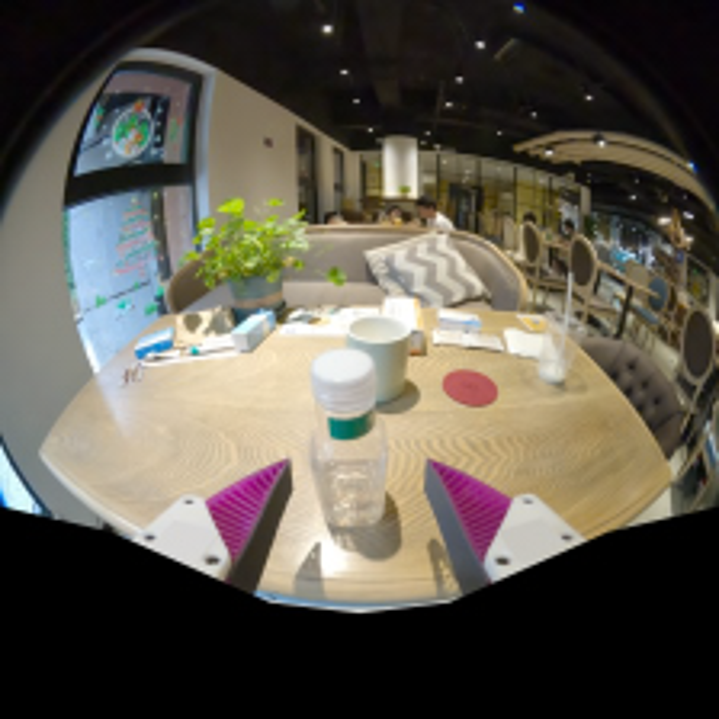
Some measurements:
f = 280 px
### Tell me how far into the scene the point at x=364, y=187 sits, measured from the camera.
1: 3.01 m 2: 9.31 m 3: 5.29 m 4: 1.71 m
3: 5.29 m

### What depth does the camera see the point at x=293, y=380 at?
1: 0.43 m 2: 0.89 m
1: 0.43 m

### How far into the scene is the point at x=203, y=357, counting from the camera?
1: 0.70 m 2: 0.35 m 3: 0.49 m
3: 0.49 m

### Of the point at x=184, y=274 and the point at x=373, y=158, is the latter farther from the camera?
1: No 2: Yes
2: Yes

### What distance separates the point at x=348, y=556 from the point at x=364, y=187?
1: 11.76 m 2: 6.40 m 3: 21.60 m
2: 6.40 m

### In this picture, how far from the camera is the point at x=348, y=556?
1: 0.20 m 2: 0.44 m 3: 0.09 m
1: 0.20 m

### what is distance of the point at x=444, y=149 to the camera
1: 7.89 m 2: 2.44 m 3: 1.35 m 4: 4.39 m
4: 4.39 m

